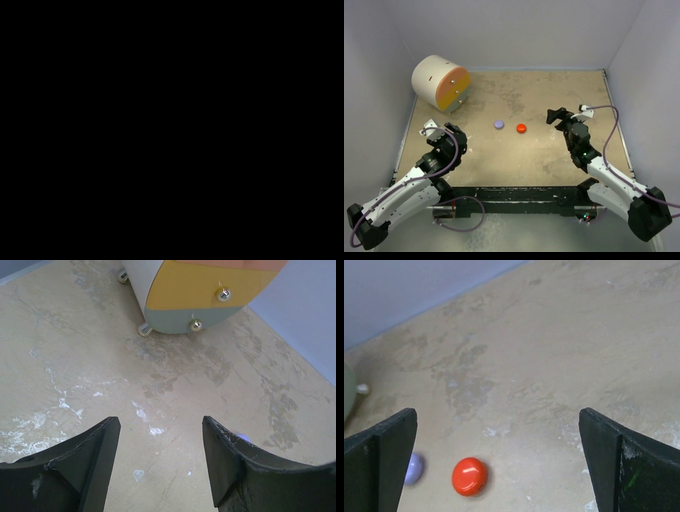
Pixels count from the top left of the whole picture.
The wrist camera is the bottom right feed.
Where along the depth axis is point (x=431, y=307), counting from the camera?
[A] 65cm [B] 34cm [C] 125cm
=> A
Of point (x=513, y=483) and point (x=386, y=435), which lies nearer to the camera?
[A] point (x=513, y=483) [B] point (x=386, y=435)
=> B
Which lies at a shorter distance from the camera: point (x=422, y=362) or the red case at (x=469, y=476)?
[A] point (x=422, y=362) [B] the red case at (x=469, y=476)
=> B
I need to know: is point (x=574, y=318) over 100cm from the camera?
[A] Yes [B] No
=> B
Estimate the distance from the camera to point (x=571, y=438).
[A] 52cm [B] 83cm [C] 33cm [D] 132cm
=> C
How far is point (x=385, y=488) from me, looking through this camera?
[A] 23cm [B] 11cm [C] 50cm
=> B
Estimate how far the red case at (x=469, y=476) lies from point (x=431, y=307) in the physical scene.
[A] 31cm [B] 45cm
=> B
